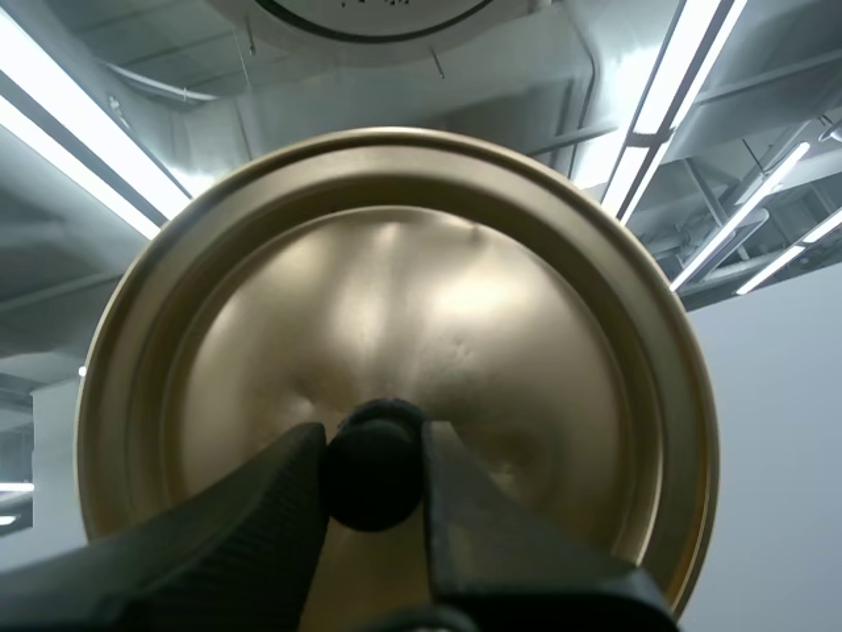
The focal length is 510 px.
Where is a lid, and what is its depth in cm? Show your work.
Pixel: (425, 269)
Edge pixels: (106, 314), (709, 390)
Span in pixels = √((709 − 106)² + (390 − 314)²) = 608 px
Actual span ≈ 16.8 cm
Depth = focal length × actual span / span in pixels = 510 × 16.8 / 608 = 14.1 cm
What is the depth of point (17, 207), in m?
1.884
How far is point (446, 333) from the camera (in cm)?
15.0
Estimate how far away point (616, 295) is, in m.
0.143
